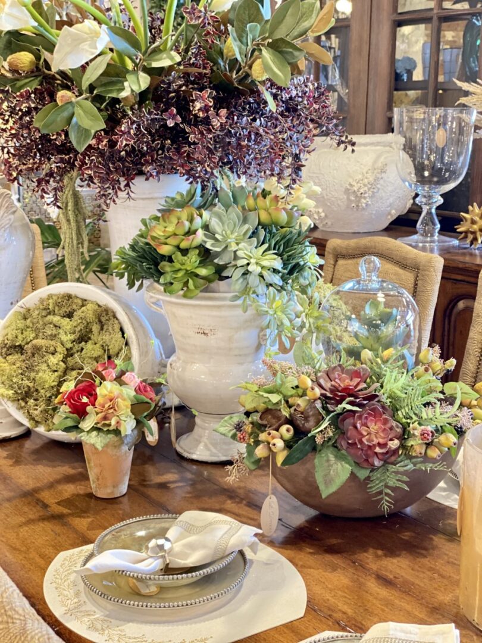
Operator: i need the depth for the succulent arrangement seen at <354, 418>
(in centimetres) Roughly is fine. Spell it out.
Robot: one hundred ninety-two centimetres
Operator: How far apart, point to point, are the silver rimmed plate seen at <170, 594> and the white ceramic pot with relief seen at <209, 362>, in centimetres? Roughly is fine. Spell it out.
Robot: sixty-one centimetres
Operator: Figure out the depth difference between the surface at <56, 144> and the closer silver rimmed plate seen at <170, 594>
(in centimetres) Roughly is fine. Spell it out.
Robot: sixty-two centimetres
